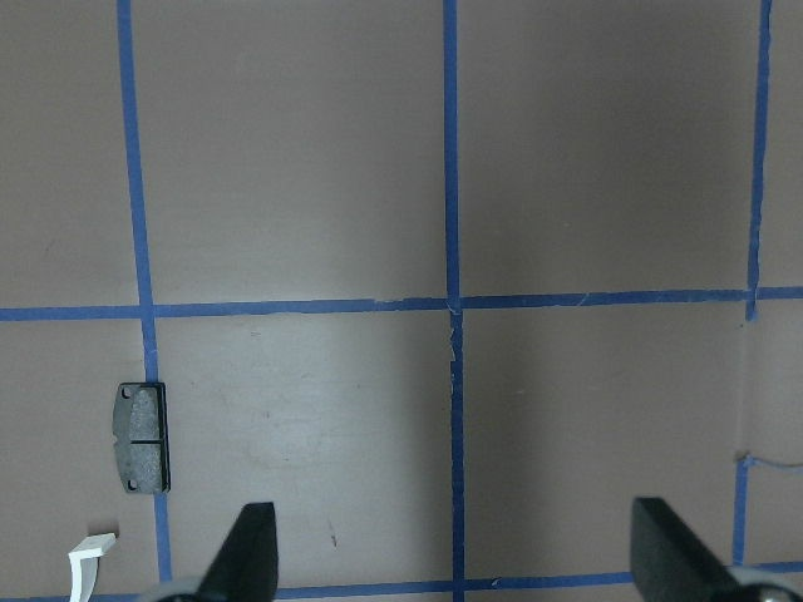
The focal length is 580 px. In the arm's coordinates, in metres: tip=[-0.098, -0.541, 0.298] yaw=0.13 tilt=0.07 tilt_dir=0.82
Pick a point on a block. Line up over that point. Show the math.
Block: pixel (142, 437)
Where the gripper would land: (404, 348)
Offset right in the picture ≈ -0.206 m
Offset up in the picture ≈ -0.063 m
Picture right, in the arm's axes = (cos(yaw), sin(yaw)) = (cos(0.13), sin(0.13)) = (0.992, 0.130)
Picture up, in the arm's axes = (-sin(yaw), cos(yaw)) = (-0.130, 0.992)
Move = offset right × picture right + offset up × picture up = -0.206 × (0.992, 0.130) + (-0.063) × (-0.130, 0.992) = (-0.196, -0.089) m
Goal = tip + move = (-0.098, -0.541) + (-0.196, -0.089) = (-0.294, -0.630) m
Length of the move = √((-0.196)² + (-0.089)²) = 0.215 m
Lined up before moving (within 0.02 m)? 0.215 ≥ 0.02, so no
